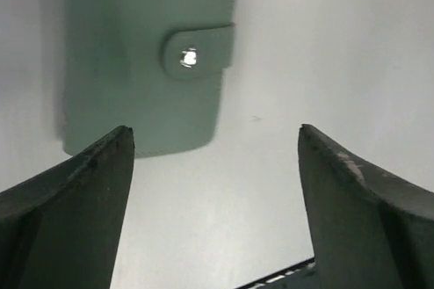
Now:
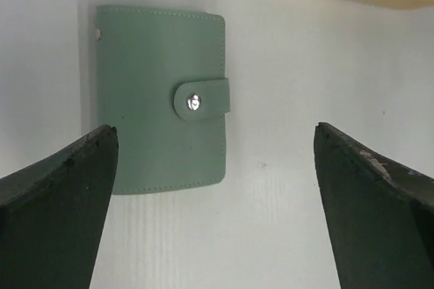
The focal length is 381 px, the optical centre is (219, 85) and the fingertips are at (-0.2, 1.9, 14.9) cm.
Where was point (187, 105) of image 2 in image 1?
[180, 61]
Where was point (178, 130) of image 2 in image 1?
[165, 90]
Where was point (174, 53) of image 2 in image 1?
out of view
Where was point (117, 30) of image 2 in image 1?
out of view
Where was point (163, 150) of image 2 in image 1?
[145, 112]
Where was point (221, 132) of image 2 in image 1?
[216, 90]
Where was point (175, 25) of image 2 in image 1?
out of view
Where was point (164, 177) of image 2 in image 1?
[144, 142]
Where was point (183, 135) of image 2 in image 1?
[170, 96]
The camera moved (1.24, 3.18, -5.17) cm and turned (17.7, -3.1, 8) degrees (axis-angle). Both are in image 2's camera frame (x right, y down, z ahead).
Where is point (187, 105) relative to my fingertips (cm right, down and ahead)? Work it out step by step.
Match in image 1: (180, 61)
Lens distortion: small
Corrected for the turn = (180, 61) rotated by (-17.7, 3.1, -8) degrees = (205, 185)
Parallax in y = 185 - 105 = 80 px
Pixels from centre = 185 - 85 = 100 px
Depth = (focal length · move down - pixels from centre · move ahead) / parallax = (381 · 3.18 - 100 · (-5.17)) / 80 = (1211.58 - (-517)) / 80 = 1728.58 / 80 = 21.6 cm
Right of the camera = (x - centre x) · depth / focal length = (187 - 219) · 21.6 / 381 = -1.8 cm
Down from the camera = (y - centre y) · depth / focal length = (105 - 85) · 21.6 / 381 = 1.1 cm
Offset = (right, down, depth) - fingertips = (-1.8, 1.1, 21.6) - (-0.2, 1.9, 14.9) = (-1.6, -0.8, 6.7) cm
Between the fingers? no
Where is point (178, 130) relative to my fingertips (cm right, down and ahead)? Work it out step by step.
Match in image 1: (165, 90)
Lens distortion: small
Corrected for the turn = (165, 90) rotated by (-17.7, 3.1, -8) degrees = (193, 218)
Parallax in y = 218 - 130 = 88 px
Pixels from centre = 218 - 85 = 133 px
Depth = (focal length · move down - pixels from centre · move ahead) / parallax = (381 · 3.18 - 133 · (-5.17)) / 88 = (1211.58 - (-687.61)) / 88 = 1899.19 / 88 = 21.6 cm
Right of the camera = (x - centre x) · depth / focal length = (178 - 219) · 21.6 / 381 = -2.3 cm
Down from the camera = (y - centre y) · depth / focal length = (130 - 85) · 21.6 / 381 = 2.6 cm
Offset = (right, down, depth) - fingertips = (-2.3, 2.6, 21.6) - (-0.2, 1.9, 14.9) = (-2.1, 0.7, 6.7) cm
Between the fingers? no
